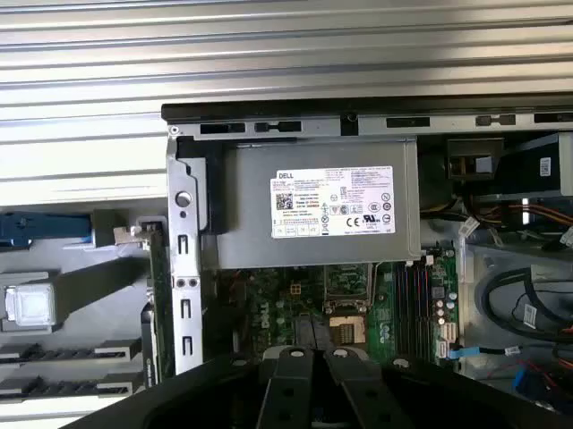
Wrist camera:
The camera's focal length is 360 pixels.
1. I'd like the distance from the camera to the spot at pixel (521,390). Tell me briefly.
Looks like 0.342 m.
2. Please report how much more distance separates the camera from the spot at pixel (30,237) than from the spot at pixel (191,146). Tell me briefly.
About 0.047 m further away.
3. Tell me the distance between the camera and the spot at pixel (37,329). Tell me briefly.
Roughly 0.363 m from the viewpoint.
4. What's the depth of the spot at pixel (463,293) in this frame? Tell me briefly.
Around 0.380 m.
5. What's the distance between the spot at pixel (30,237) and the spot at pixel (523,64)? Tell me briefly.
Best guess: 0.493 m.
